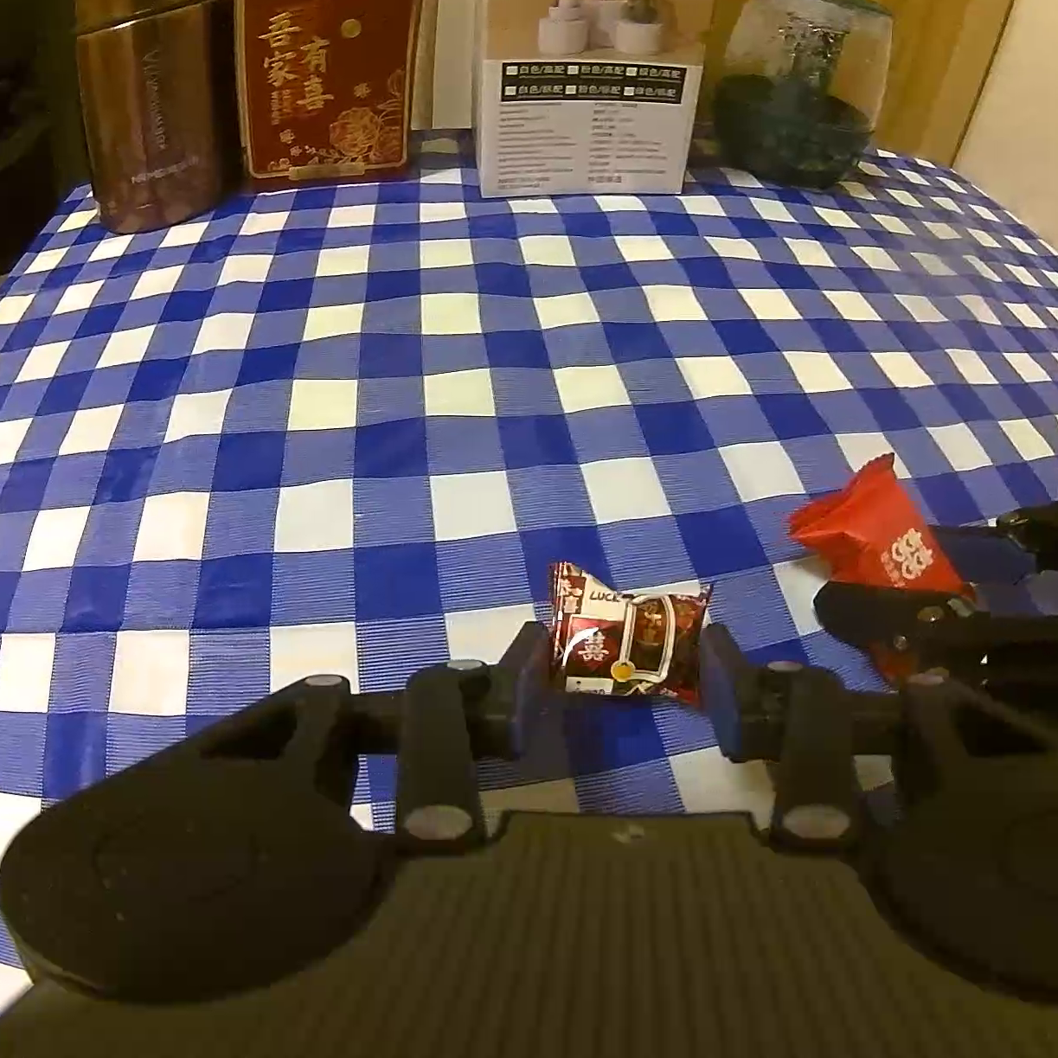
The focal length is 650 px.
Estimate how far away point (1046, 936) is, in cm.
3.7
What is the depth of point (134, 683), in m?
0.144
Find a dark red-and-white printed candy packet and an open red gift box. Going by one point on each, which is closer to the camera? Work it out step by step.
Dark red-and-white printed candy packet: at (628, 639), depth ≈ 15.1 cm
Open red gift box: at (330, 64), depth ≈ 28.9 cm
Comparison: 15.1 < 28.9
Closer to the camera: dark red-and-white printed candy packet
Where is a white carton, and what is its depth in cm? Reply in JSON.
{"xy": [593, 73], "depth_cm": 31.8}
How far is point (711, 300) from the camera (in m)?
0.316
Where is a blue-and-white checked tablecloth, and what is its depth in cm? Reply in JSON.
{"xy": [472, 367], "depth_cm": 25.8}
